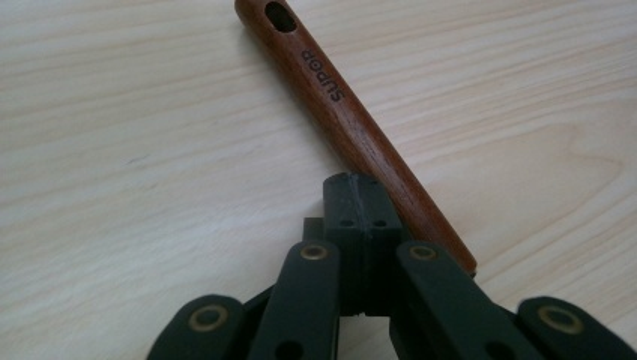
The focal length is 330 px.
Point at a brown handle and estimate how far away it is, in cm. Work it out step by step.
Location: (359, 141)
Edge pixels: (335, 150), (374, 122)
Apparent size = sqrt((374 - 335)**2 + (150 - 122)**2) = 48 px
Physical size ~ 1.4 cm
Distance = focal length * physical size / apparent size = 330 * 1.4 / 48 = 9.6 cm
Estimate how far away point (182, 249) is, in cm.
10.6
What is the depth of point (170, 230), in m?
0.11
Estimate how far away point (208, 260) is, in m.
0.11
